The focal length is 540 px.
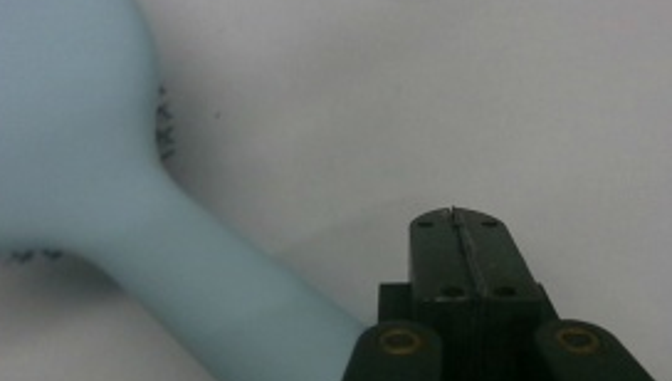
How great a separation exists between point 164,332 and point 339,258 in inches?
1.70

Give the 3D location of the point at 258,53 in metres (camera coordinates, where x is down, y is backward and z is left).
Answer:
(-0.038, -0.155, 0.021)

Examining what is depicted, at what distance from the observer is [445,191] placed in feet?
0.432

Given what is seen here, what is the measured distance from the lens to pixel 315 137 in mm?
142

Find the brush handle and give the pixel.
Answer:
(221, 293)

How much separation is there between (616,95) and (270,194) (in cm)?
9.5

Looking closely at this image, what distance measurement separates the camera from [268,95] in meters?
0.149

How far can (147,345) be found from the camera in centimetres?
12.6

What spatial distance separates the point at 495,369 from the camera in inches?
2.95

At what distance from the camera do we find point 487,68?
14.4 centimetres

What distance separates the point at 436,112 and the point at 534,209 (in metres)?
0.036

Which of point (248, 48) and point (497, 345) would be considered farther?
point (248, 48)

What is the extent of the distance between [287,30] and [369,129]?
4.0 centimetres

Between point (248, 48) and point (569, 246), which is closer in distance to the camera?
point (569, 246)

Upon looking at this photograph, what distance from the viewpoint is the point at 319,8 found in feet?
0.520

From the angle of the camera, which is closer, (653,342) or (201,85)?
(653,342)

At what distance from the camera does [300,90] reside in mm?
148

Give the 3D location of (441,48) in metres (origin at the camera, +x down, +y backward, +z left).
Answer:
(-0.039, -0.149, -0.030)
